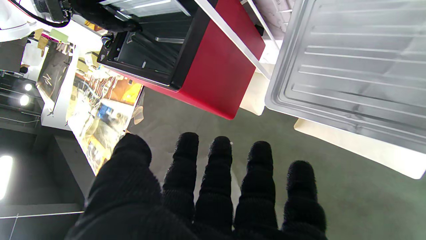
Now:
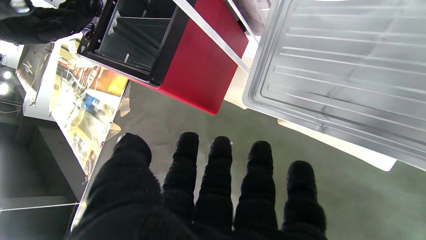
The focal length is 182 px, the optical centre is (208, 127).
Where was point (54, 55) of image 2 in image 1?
[72, 68]
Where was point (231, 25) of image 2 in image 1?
[250, 28]
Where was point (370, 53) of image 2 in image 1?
[407, 47]
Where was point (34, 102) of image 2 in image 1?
[52, 112]
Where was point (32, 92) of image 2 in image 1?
[50, 102]
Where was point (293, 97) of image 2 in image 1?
[321, 97]
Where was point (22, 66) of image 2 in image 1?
[42, 78]
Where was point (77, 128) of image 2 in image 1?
[91, 137]
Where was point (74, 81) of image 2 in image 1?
[89, 92]
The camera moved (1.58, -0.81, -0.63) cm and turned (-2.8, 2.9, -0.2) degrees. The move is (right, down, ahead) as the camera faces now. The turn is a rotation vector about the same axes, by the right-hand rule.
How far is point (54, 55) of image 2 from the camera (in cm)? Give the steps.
Match in image 1: (72, 68)
Lens distortion: small
Corrected for the turn = (72, 68) rotated by (2.8, -2.9, 0.2) degrees = (55, 55)
Parallax in x = 55 − 54 = 1 px, too small to triangulate
Depth by eye ≈ 267.7 cm
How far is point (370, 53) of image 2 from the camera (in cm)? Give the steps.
Match in image 1: (407, 47)
Lens distortion: too large to triangulate
Depth by eye ≈ 16.9 cm
